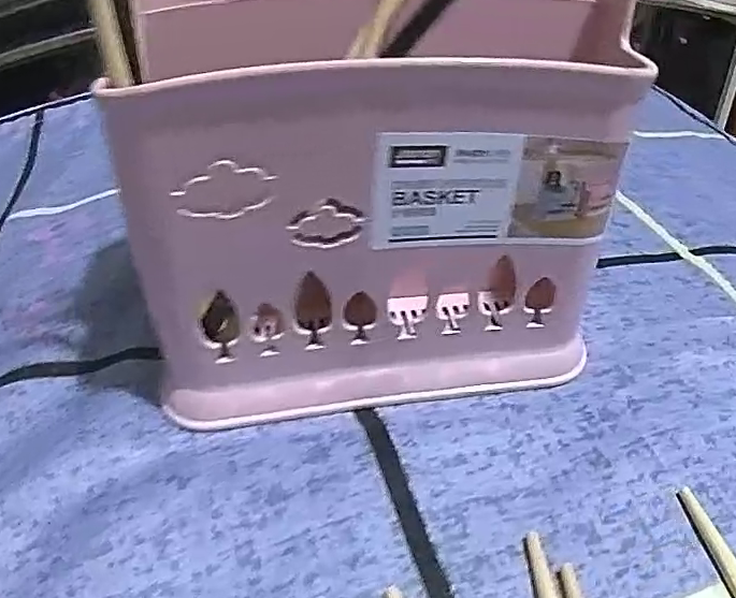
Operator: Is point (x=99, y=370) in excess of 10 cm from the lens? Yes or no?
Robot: Yes.
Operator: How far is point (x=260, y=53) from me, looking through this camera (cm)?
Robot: Looks like 18.8 cm.
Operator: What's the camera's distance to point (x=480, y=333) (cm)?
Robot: It's 20.7 cm away.
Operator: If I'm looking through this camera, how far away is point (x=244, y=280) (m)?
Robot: I'd estimate 0.184 m.
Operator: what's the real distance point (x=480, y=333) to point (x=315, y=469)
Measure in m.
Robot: 0.067 m or so.
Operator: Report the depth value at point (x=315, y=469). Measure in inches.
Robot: 7.3 in or so.
